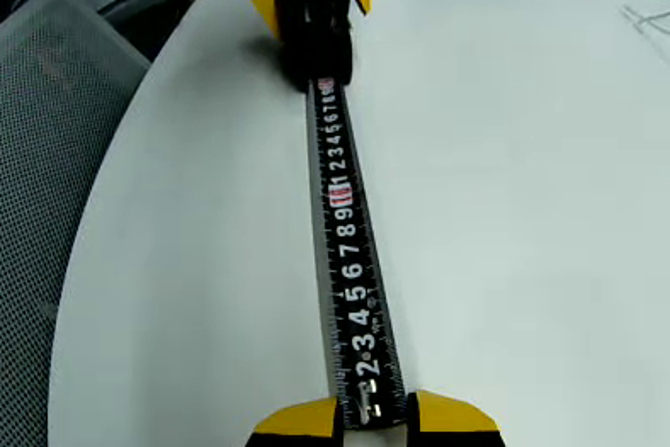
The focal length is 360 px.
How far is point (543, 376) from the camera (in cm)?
12.4
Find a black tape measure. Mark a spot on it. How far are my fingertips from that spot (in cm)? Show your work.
Where the fingertips would meet: at (388, 380), depth ≈ 12.5 cm
Black tape measure: at (369, 390), depth ≈ 11.5 cm
Forward = object depth − fingertip depth = 11.5 − 12.5 = -1.0 cm
Right of the fingertips ≈ -0.7 cm
Down from the fingertips ≈ -0.2 cm
Distance = √(forward² + right² + down²) = √((-1.0)² + (-0.7)² + (-0.2)²) = 1.2 cm
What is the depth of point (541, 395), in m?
0.120
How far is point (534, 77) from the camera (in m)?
0.231
